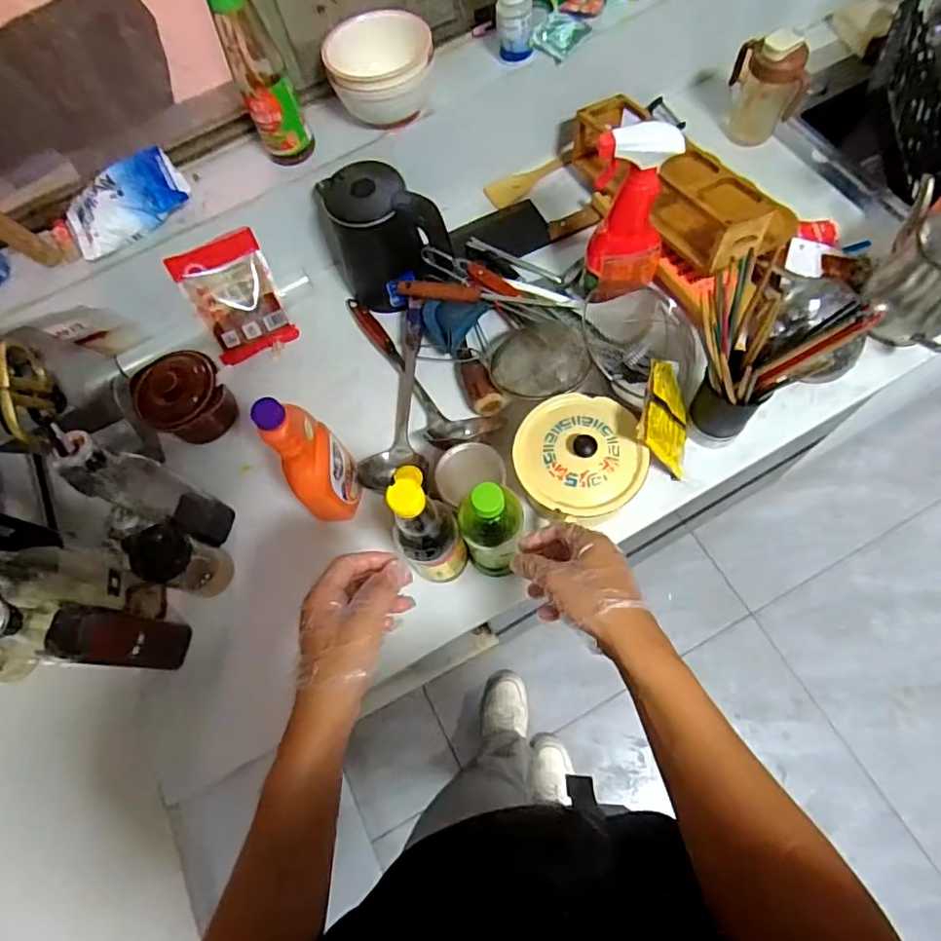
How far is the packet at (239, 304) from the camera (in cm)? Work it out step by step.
Endpoints: (206, 243), (257, 355)
Actual size ≈ 17.5 cm
Size in pixels = √((257 − 206)² + (355 − 243)²) = 123 px
Focal length ≈ 570 px
Distance from the camera = focal length × actual size ÷ size in pixels = 570 × 17.5 ÷ 123 = 81.1 cm
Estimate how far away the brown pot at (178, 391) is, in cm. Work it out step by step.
Endpoints: (160, 357), (210, 443)
Actual size ≈ 13.4 cm
Size in pixels = √((210 − 160)² + (443 − 357)²) = 99 px
Distance from the camera = focal length × actual size ÷ size in pixels = 570 × 13.4 ÷ 99 = 77.2 cm
